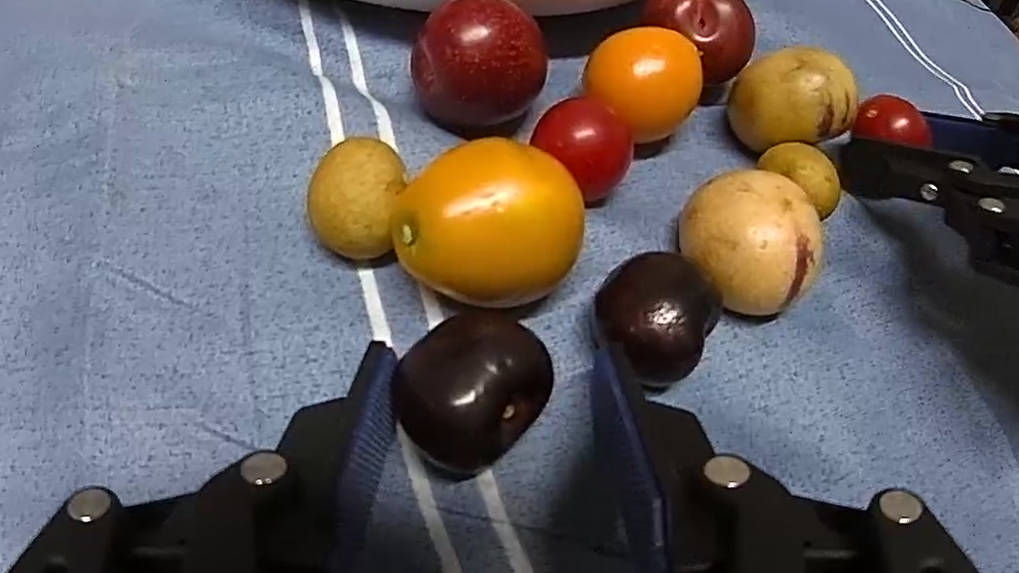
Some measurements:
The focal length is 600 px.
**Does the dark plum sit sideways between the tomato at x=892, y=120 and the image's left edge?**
yes

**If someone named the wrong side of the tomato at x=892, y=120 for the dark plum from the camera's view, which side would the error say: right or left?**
right

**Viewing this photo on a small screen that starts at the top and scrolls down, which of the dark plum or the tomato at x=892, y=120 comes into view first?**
the tomato

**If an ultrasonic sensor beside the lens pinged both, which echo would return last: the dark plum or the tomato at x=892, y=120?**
the tomato

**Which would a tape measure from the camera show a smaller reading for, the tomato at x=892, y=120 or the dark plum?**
the dark plum

